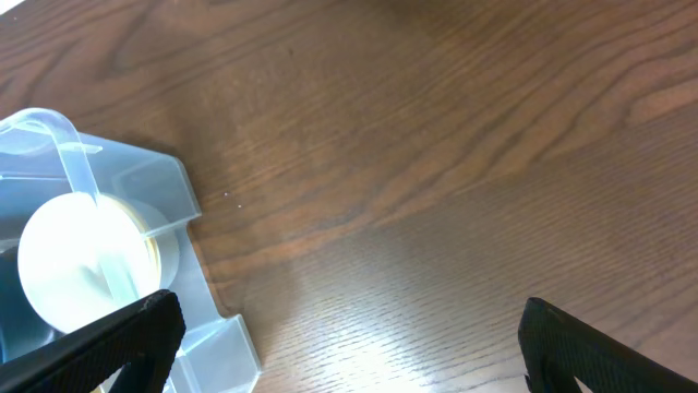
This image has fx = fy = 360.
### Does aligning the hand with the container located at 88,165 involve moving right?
no

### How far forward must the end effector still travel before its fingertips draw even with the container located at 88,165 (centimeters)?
about 12.9 cm

